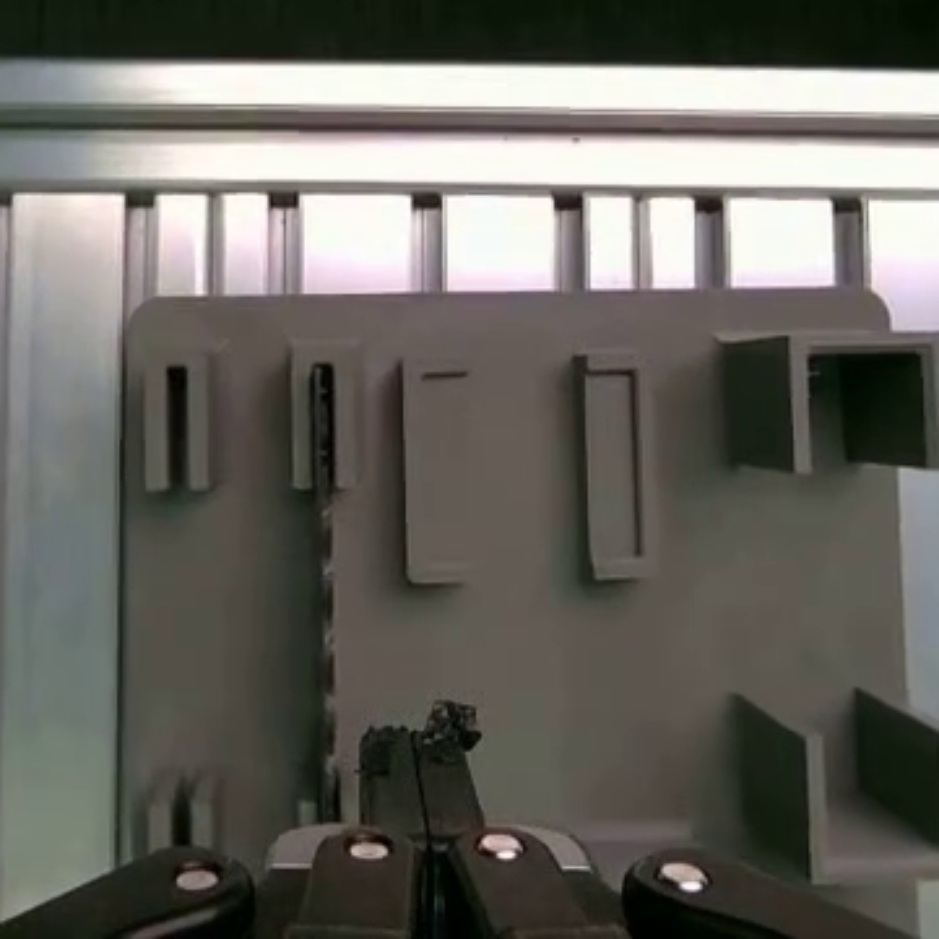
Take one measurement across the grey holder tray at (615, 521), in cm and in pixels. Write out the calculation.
True span ≈ 20.8 cm
Opposite edges: (126, 603), (901, 603)
Span in pixels = 901 - 126 = 775 px
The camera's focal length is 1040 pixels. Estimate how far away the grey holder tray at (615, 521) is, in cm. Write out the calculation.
Distance = focal length × true span / span in pixels = 1040 × 20.8 / 775 = 27.9 cm
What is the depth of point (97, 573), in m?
0.277
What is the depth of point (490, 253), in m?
0.285
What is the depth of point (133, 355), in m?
0.276
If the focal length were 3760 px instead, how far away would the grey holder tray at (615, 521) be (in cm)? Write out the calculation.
Distance = focal length × true span / span in pixels = 3760 × 20.8 / 775 = 100.9 cm
